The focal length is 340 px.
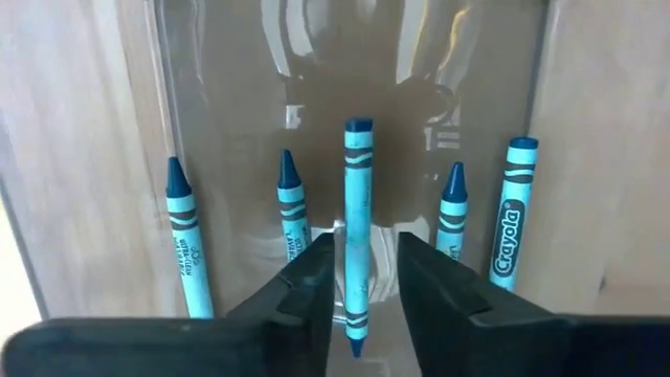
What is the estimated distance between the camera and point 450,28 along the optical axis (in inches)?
4.14

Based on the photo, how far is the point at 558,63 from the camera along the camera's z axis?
109 mm

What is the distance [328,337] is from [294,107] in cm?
7.0

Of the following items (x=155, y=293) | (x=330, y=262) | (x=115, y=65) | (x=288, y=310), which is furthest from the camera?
(x=155, y=293)

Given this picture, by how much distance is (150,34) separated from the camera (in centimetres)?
10.3

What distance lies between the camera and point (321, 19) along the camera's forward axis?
0.10 m

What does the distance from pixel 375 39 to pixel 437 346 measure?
3.46 inches

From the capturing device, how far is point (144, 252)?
0.412 feet

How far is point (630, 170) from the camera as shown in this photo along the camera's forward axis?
121 millimetres

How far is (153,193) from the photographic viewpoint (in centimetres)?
11.9

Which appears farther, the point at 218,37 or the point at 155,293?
the point at 155,293

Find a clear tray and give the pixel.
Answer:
[419, 95]

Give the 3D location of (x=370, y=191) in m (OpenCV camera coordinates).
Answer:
(0.010, 0.000, 0.108)

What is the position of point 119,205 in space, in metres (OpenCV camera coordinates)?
(-0.077, 0.005, 0.120)

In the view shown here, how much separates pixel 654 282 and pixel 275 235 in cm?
15.3

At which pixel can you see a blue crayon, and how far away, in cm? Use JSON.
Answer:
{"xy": [356, 224], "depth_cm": 10.9}

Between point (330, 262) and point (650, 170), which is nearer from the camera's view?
point (330, 262)

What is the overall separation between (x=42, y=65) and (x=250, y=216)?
0.08 meters

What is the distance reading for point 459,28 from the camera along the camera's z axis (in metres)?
0.10
